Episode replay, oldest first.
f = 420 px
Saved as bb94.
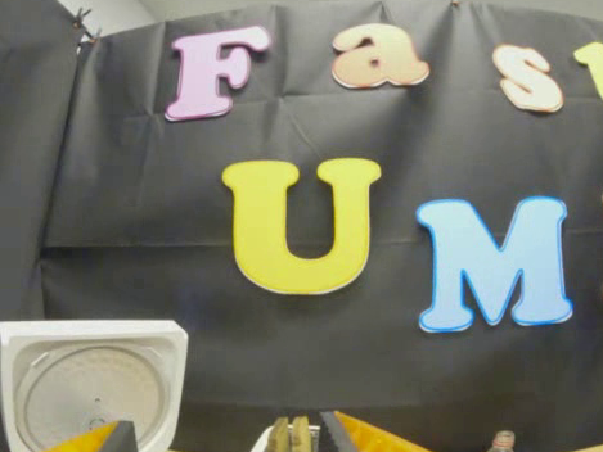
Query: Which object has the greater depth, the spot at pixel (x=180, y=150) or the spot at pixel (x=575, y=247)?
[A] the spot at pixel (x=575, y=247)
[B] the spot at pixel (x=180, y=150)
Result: B
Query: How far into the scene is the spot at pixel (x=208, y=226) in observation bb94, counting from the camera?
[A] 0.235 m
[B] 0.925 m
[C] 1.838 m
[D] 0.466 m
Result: B
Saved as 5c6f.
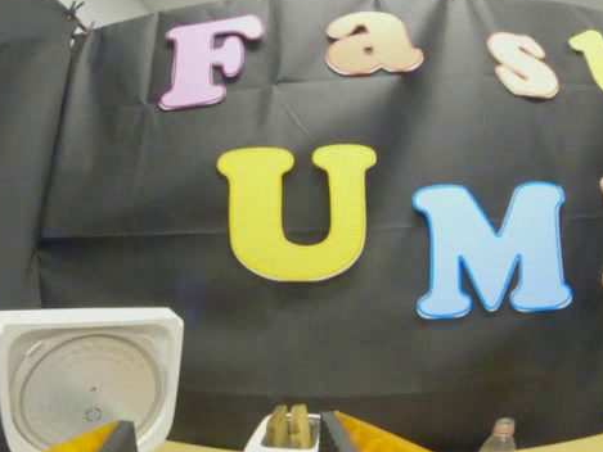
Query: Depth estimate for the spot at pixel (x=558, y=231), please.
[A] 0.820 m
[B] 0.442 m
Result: A
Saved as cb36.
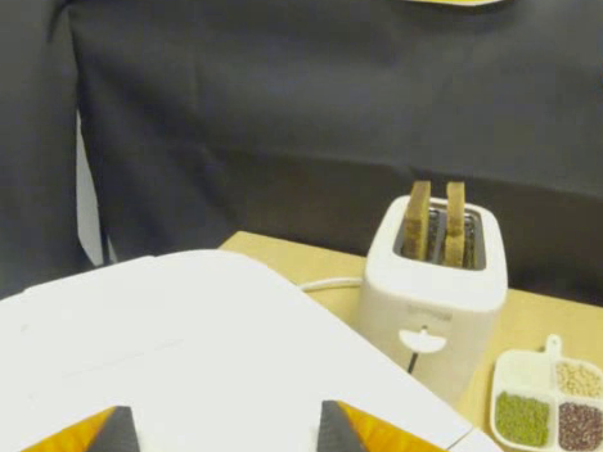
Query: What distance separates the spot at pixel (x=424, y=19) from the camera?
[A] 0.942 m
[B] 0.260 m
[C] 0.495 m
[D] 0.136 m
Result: C
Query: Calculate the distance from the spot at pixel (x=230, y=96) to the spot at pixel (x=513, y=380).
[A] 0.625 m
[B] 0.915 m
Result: A
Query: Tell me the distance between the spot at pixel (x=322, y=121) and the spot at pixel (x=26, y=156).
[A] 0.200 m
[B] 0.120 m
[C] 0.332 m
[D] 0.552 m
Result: D
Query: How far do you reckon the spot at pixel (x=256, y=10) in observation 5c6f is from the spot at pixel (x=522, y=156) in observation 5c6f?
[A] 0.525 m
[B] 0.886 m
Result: B
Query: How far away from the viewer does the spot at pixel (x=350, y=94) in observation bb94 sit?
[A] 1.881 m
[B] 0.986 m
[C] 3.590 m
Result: B
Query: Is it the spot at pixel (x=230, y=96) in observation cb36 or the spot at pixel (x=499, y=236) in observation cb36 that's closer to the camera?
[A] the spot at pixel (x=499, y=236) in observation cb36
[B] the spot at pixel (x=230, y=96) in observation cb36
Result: A
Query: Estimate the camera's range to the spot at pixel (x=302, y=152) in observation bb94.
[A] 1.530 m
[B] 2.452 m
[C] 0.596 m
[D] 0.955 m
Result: D
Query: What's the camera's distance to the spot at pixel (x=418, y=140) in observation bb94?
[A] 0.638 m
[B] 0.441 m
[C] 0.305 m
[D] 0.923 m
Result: D
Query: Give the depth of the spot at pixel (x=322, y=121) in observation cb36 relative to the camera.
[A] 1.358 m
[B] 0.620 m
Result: B
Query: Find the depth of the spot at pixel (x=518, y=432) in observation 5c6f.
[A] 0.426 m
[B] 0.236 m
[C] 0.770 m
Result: C
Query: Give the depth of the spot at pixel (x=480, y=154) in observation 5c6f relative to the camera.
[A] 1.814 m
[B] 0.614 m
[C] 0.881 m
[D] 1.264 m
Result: C
